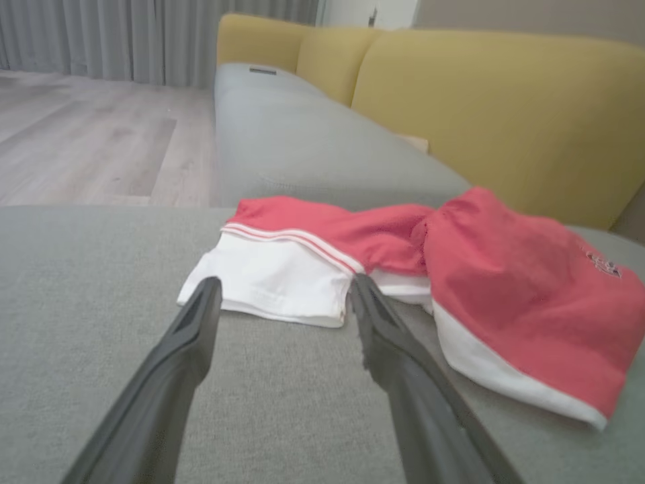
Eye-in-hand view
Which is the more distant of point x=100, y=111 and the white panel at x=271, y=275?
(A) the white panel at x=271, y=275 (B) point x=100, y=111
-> B
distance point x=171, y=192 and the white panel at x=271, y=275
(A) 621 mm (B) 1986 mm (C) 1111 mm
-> C
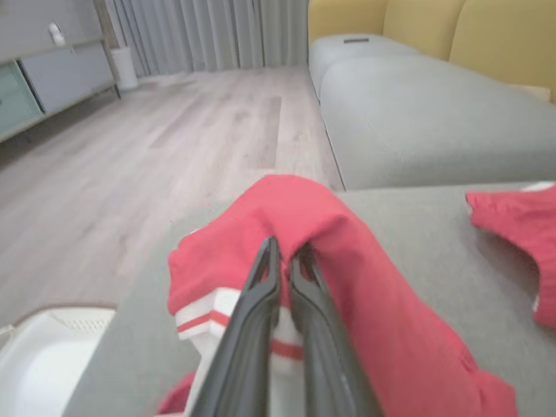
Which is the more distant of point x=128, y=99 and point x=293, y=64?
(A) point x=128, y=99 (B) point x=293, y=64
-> B
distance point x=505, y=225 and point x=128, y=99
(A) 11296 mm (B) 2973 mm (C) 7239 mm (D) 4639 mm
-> B
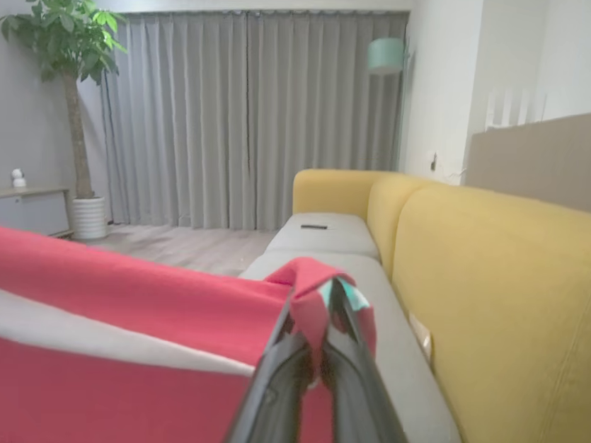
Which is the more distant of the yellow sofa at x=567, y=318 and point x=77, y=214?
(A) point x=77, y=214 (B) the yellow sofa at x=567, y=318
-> A
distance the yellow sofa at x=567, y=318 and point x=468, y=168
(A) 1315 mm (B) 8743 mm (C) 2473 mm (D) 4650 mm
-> A
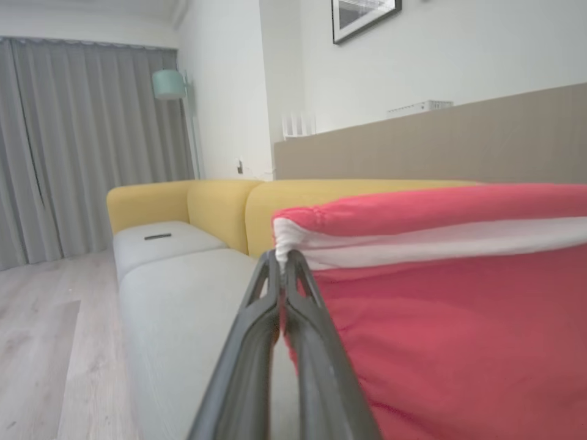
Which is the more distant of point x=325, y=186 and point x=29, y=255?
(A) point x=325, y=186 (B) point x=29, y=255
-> B
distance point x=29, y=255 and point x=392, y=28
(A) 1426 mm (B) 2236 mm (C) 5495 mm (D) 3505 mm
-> D
